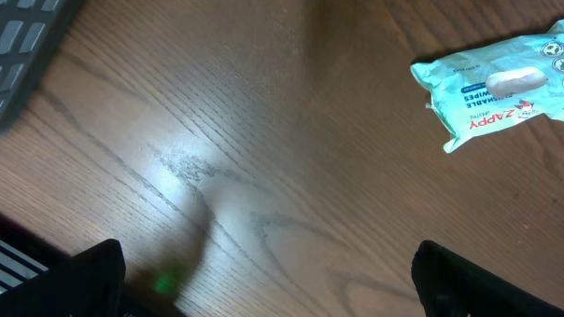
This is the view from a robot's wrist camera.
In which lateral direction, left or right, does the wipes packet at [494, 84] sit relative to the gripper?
Right.
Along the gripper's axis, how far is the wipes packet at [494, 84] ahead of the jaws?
0.167 meters.
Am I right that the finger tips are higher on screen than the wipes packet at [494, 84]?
No.
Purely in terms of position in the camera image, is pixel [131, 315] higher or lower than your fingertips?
Lower.
